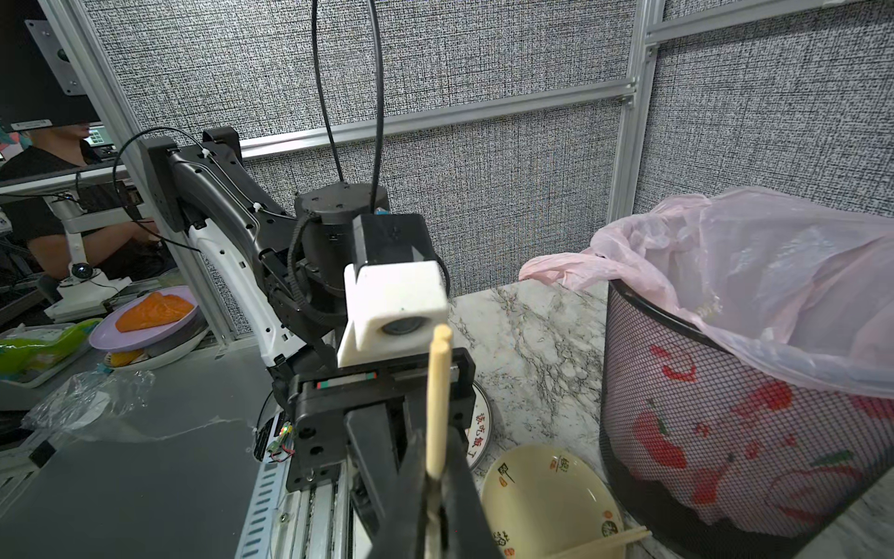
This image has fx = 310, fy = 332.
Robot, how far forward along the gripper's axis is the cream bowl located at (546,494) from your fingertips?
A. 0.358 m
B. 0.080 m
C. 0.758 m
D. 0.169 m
D.
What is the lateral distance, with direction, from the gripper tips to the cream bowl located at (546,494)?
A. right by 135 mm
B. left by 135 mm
A.
